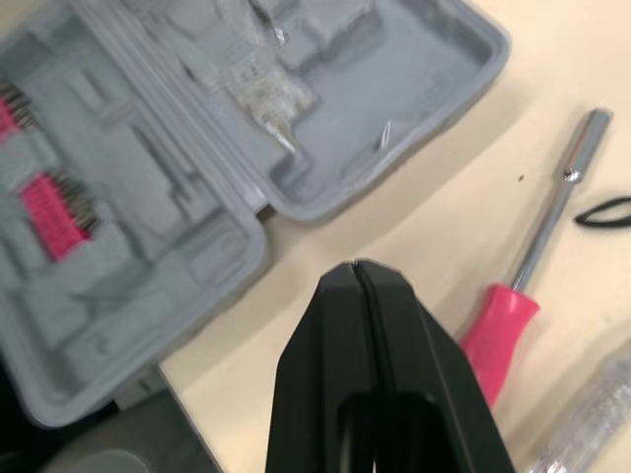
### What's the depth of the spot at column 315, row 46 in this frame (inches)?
Roughly 7.2 in.

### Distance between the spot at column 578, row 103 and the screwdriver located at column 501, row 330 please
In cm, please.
Roughly 10.5 cm.

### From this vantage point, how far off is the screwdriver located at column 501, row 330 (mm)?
Roughly 137 mm.

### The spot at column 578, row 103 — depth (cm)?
Roughly 16.5 cm.

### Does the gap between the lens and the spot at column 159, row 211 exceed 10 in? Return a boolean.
False

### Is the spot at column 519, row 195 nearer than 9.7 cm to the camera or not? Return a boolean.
False

